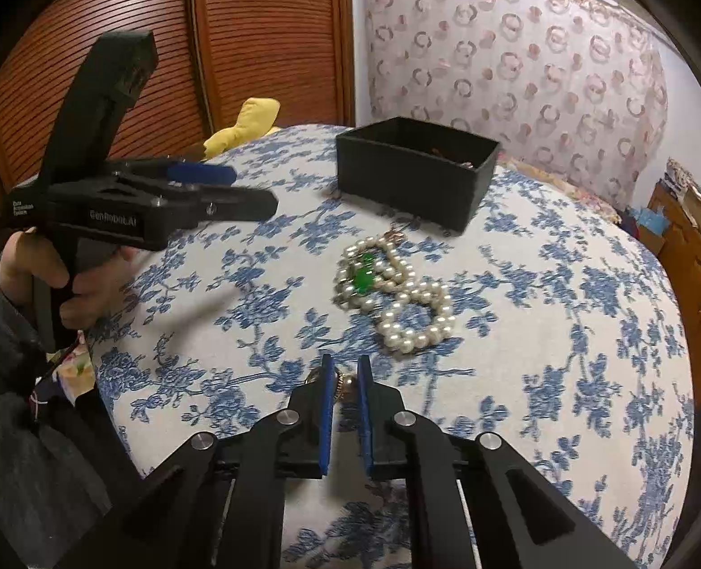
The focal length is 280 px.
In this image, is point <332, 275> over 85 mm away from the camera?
yep

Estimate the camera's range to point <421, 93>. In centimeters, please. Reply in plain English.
Point <421, 93> has a depth from the camera of 171.0 cm.

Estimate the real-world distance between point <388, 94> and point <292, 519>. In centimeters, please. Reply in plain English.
From point <388, 94> to point <292, 519> it is 244.8 cm.

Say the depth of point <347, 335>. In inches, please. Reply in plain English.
The distance from the camera to point <347, 335> is 5.9 in.

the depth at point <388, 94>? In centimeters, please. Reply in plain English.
From the viewpoint of this photo, point <388, 94> is 186.0 cm away.

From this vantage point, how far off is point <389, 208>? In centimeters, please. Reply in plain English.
The distance between the lens and point <389, 208> is 23.9 cm.

